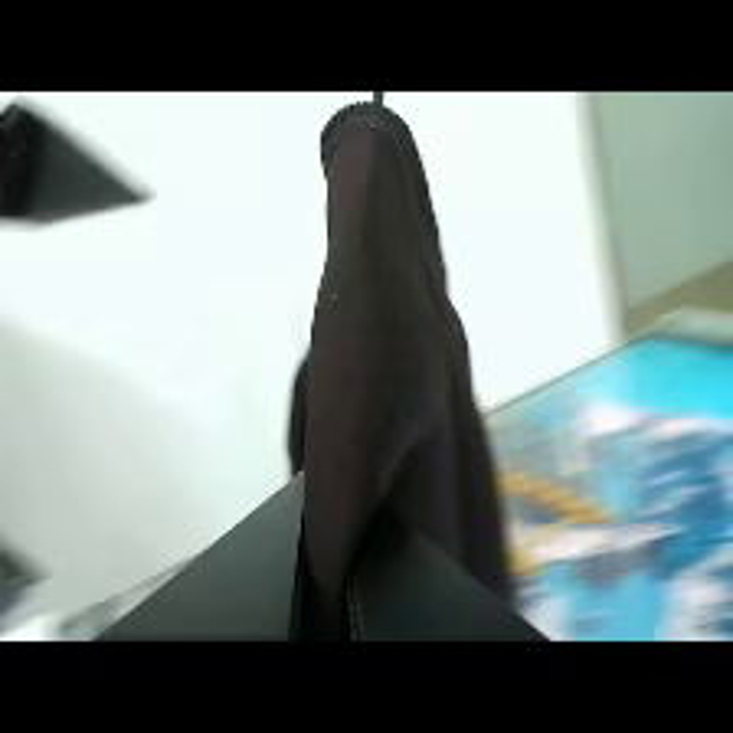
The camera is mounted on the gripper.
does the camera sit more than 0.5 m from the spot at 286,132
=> yes
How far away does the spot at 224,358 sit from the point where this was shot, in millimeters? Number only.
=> 1109
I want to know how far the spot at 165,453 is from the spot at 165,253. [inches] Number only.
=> 11.8
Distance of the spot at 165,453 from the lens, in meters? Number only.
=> 1.132
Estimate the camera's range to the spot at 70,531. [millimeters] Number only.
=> 1126
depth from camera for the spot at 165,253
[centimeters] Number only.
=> 103.9
